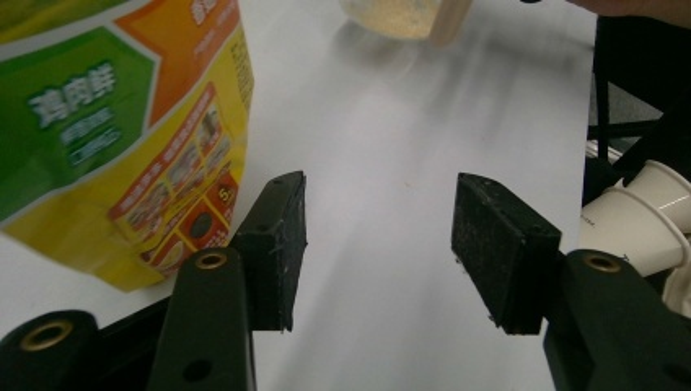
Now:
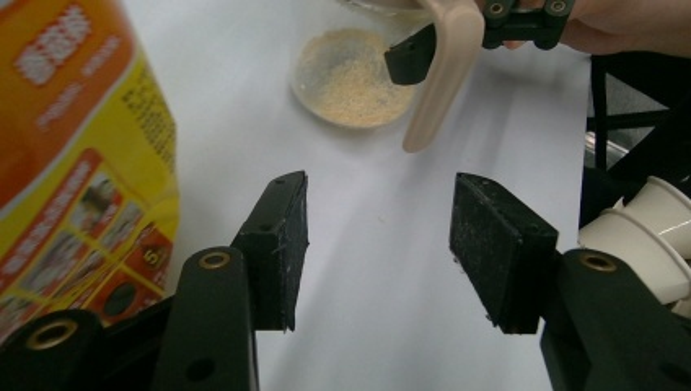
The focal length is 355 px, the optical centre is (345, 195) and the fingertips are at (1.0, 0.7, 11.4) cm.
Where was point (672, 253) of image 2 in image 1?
[669, 222]
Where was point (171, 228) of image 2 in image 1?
[238, 174]
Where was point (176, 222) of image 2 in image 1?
[242, 169]
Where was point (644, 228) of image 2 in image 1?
[644, 204]
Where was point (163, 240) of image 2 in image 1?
[233, 182]
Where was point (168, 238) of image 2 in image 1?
[236, 182]
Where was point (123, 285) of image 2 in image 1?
[203, 214]
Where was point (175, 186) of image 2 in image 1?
[246, 136]
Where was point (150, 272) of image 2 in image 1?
[223, 208]
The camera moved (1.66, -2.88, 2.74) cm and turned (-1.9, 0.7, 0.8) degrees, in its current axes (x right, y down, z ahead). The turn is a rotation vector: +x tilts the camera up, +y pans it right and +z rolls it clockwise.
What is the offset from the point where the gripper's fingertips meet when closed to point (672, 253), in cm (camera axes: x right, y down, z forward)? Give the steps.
Match in image 1: (669, 222)
Lens distortion: small
With the camera's turn undone = (669, 222) rotated by (1.9, -0.7, -0.8) degrees = (661, 206)
Shift in y = 206 - 253 = -47 px
Pixels from centre = 206 - 195 = 11 px
Depth = (focal length · move down - pixels from centre · move ahead) / shift = (355 · (-2.88) - 11 · 2.74) / (-47) = (-1022.4 - 30.14) / (-47) = -1052.54 / (-47) = 22.4 cm
Right of the camera ≈ 20.8 cm
Down from the camera ≈ 3.7 cm
Offset = (right, down, depth) - fingertips = (20.8, 3.7, 22.4) - (1.0, 0.7, 11.4) = (19.8, 3.0, 11.0) cm
If I closed now, would that point be between the fingertips? no
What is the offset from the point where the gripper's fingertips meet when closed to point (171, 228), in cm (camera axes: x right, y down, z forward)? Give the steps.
Match in image 1: (238, 174)
Lens distortion: small
With the camera's turn undone = (238, 174) rotated by (1.9, -0.7, -0.8) degrees = (233, 164)
Shift in y = 164 - 228 = -64 px
Pixels from centre = 164 - 195 = -31 px
Depth = (focal length · move down - pixels from centre · move ahead) / shift = (355 · (-2.88) - (-31) · 2.74) / (-64) = (-1022.4 - (-84.94)) / (-64) = -937.46 / (-64) = 14.6 cm
Right of the camera = (x - centre x) · depth / focal length = (171 - 345) · 14.6 / 355 = -7.2 cm
Down from the camera = (y - centre y) · depth / focal length = (228 - 195) · 14.6 / 355 = 1.4 cm
Offset = (right, down, depth) - fingertips = (-7.2, 1.4, 14.6) - (1.0, 0.7, 11.4) = (-8.2, 0.7, 3.2) cm
If I closed now, would that point be between the fingertips? no
